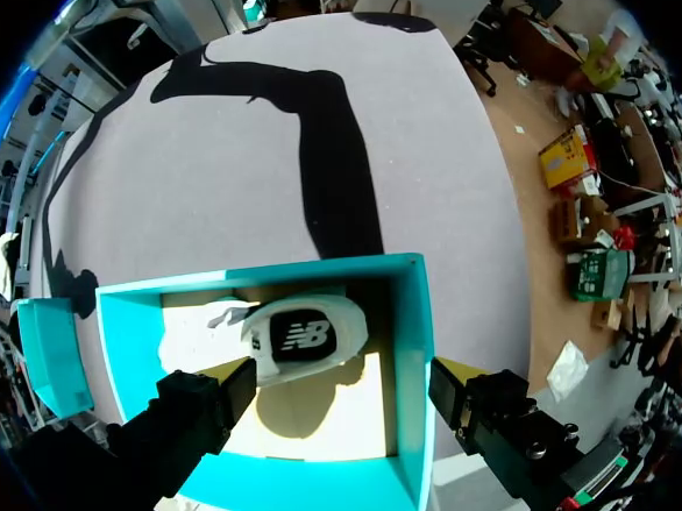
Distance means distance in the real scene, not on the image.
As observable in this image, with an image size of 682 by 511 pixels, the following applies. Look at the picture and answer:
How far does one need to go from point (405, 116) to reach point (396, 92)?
60 millimetres

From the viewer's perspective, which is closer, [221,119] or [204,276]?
[204,276]

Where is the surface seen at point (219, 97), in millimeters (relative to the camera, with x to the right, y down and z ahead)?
(-239, -315, 368)

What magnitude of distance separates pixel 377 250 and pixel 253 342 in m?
0.19

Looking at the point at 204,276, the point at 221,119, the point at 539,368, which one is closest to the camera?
the point at 204,276

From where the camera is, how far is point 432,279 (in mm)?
317

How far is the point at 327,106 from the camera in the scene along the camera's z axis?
1.160 ft

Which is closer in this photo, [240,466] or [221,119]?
[240,466]

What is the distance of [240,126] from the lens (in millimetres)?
356

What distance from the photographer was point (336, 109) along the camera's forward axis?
352mm

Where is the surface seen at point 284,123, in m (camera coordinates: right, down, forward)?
(-0.091, -0.214, 0.352)

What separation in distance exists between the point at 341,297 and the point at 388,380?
15.4 cm

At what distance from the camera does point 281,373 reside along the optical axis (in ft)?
0.70

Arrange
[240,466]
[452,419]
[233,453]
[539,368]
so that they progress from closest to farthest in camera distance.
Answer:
[452,419] < [240,466] < [233,453] < [539,368]

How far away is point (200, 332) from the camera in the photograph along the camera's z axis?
24.1 centimetres

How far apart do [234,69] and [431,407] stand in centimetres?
64.3

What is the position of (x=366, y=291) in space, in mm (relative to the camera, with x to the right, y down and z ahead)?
(32, 46, 313)

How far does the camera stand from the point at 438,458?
0.28 meters

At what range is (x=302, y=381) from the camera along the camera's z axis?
30.1 cm

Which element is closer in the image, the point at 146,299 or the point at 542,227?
the point at 146,299

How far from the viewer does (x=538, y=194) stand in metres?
1.09

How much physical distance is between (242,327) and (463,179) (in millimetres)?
358

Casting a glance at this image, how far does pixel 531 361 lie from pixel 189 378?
153.7 cm
